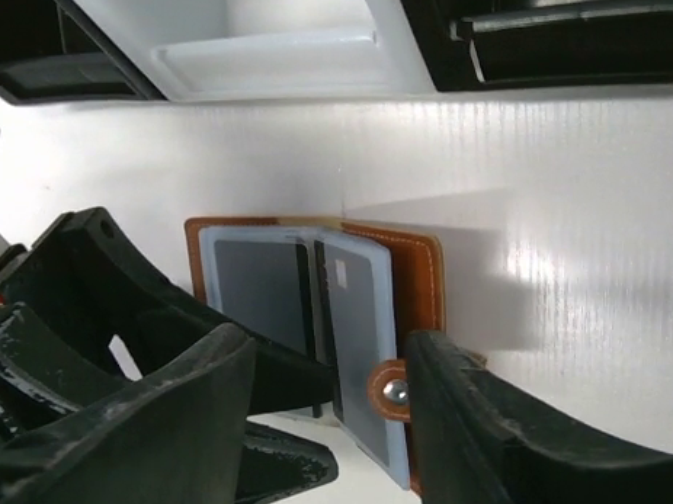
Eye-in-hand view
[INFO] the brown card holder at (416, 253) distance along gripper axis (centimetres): 6.0
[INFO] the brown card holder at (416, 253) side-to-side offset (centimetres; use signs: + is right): +3.2
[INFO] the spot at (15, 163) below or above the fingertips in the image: above
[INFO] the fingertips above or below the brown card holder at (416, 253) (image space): below
